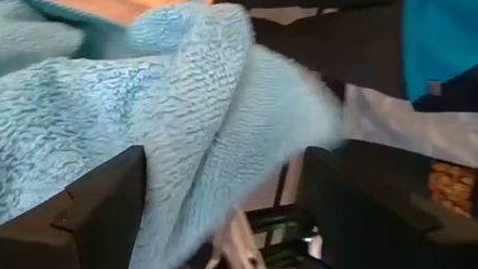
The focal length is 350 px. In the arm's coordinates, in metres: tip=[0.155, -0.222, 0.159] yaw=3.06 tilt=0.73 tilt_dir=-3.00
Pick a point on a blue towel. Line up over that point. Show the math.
Blue towel: at (172, 88)
Spot straight below the gripper: (207, 156)
Error right in the image ≈ -0.011 m
Error up in the image ≈ 0.023 m
Image right, in the arm's axes = (cos(yaw), sin(yaw)) = (cos(3.06), sin(3.06)) = (-0.997, 0.082)
Image up, in the arm's axes = (-sin(yaw), cos(yaw)) = (-0.082, -0.997)
Move = error right × image right + error up × image up = -0.011 × (-0.997, 0.082) + 0.023 × (-0.082, -0.997) = (0.009, -0.024) m
New position = tip + move = (0.155, -0.222) + (0.009, -0.024) = (0.164, -0.246) m
Length of the move = √(0.009² + (-0.024)²) = 0.026 m
Lined up to begin with (within 0.02 m)? 0.026 ≥ 0.02, so no
